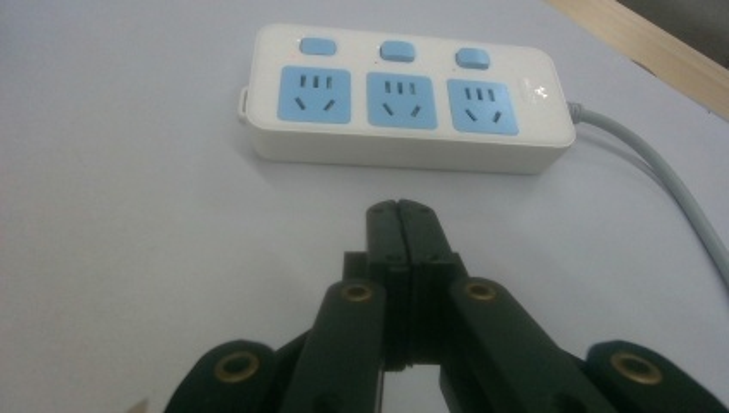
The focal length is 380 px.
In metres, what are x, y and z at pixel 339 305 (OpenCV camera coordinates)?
(-0.004, 0.018, 0.069)

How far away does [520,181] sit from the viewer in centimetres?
21.2

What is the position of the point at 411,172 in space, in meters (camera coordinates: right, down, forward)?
(0.026, -0.018, 0.205)

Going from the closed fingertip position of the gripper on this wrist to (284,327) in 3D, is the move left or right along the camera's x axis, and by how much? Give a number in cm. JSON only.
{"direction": "left", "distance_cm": 4.3}

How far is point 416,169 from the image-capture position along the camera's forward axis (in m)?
0.21

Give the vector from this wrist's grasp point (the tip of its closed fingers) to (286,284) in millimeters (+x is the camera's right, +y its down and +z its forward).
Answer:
(-44, 29, 58)

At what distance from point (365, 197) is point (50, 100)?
17.3 cm

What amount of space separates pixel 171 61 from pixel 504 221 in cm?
21.0

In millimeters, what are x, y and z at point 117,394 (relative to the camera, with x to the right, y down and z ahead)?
(-95, 73, 144)

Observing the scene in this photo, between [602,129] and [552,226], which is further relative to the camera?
[602,129]

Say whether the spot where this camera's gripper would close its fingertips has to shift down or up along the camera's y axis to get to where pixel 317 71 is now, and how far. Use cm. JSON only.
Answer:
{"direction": "up", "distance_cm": 7.5}

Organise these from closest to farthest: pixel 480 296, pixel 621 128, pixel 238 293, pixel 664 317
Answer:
pixel 480 296, pixel 238 293, pixel 664 317, pixel 621 128

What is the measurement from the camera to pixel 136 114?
0.20m

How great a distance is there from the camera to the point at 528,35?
0.883 ft

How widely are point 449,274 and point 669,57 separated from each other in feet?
1.18

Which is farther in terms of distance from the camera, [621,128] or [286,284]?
[621,128]

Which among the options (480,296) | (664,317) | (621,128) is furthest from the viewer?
(621,128)

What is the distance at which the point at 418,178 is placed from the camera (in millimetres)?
204

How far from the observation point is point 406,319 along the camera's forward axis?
81mm

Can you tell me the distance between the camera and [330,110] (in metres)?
0.18

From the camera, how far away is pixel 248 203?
0.18m

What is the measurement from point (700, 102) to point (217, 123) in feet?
1.14

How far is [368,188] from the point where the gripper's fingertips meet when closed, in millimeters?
86

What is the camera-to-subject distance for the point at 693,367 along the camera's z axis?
0.18 meters

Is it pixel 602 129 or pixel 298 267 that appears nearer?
pixel 298 267

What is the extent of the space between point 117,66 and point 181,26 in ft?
0.15

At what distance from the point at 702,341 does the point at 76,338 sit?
288 mm
